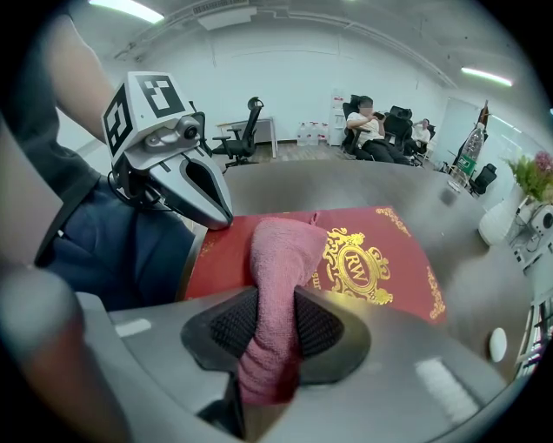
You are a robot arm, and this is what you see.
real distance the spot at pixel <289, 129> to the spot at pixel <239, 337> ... 332.1 centimetres
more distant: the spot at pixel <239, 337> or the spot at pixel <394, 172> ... The spot at pixel <394, 172>
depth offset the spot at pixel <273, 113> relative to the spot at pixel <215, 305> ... 227.4 centimetres
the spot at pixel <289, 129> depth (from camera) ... 258.4 centimetres
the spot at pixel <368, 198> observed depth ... 25.9 centimetres
